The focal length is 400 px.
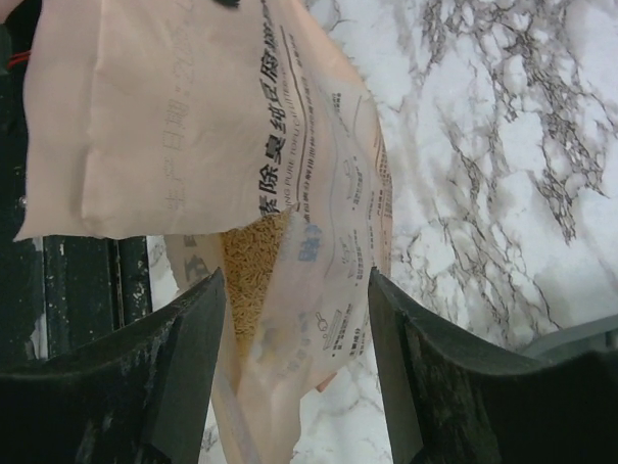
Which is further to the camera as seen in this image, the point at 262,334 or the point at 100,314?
the point at 100,314

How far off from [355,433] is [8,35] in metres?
0.506

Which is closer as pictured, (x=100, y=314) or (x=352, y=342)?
(x=352, y=342)

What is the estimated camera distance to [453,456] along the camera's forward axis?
0.067 m

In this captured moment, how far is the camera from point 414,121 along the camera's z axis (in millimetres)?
376

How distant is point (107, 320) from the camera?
36.3 centimetres

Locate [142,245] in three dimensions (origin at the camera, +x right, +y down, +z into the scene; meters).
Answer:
(-0.160, 0.013, 0.385)

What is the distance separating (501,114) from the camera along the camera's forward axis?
1.222ft

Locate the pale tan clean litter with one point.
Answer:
[250, 274]

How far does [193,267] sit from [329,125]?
0.101 meters

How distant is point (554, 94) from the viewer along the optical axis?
0.373 m

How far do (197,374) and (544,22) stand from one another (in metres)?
0.449

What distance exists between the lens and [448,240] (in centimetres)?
35.8

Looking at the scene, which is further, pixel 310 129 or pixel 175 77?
pixel 310 129

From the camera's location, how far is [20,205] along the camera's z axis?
0.379 m

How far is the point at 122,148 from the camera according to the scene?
10.9 cm

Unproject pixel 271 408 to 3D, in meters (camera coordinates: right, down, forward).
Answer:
(-0.018, 0.084, 0.190)

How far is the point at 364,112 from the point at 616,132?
268mm
